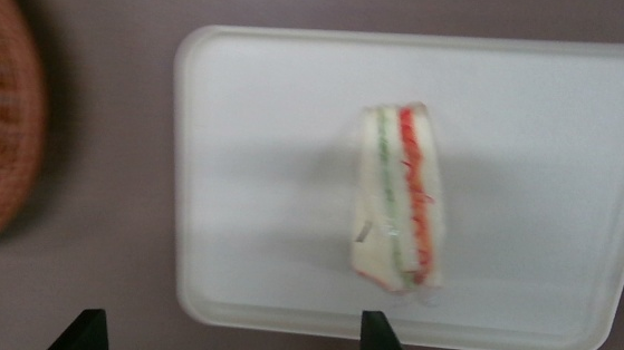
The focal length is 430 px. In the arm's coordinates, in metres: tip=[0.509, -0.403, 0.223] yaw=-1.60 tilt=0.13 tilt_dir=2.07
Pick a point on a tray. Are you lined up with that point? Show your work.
Tray: at (267, 184)
Spot straight below the gripper: (281, 181)
Gap right in the image ~ -0.012 m
Gap up in the image ~ -0.003 m
Image right, in the arm's axes = (cos(yaw), sin(yaw)) = (cos(-1.60), sin(-1.60)) = (-0.029, -1.000)
Image up, in the arm's axes = (-sin(yaw), cos(yaw)) = (1.000, -0.029)
Move = gap right * image right + gap up * image up = -0.012 * (-0.029, -1.000) + (-0.003) * (1.000, -0.029) = (-0.003, 0.012) m
New position = tip + move = (0.509, -0.403) + (-0.003, 0.012) = (0.506, -0.391) m
Length of the move = sqrt((-0.003)**2 + 0.012**2) = 0.012 m
Lined up (within 0.02 m)? 0.012 < 0.02, so yes
